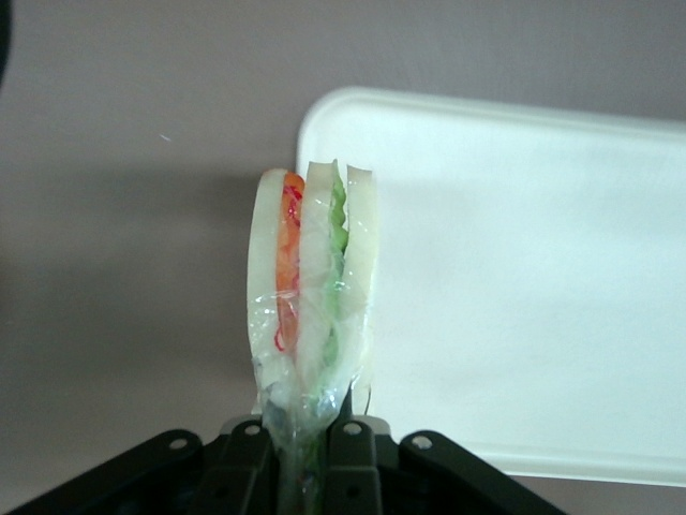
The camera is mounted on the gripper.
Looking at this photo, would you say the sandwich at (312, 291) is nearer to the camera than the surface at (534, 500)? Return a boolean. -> false
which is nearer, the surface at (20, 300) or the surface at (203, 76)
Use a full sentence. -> Weighing the surface at (20, 300) against the surface at (203, 76) for camera distance, the nearer is the surface at (203, 76).
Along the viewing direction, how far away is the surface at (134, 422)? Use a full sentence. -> In camera coordinates, the surface at (134, 422) has a depth of 318 millimetres.
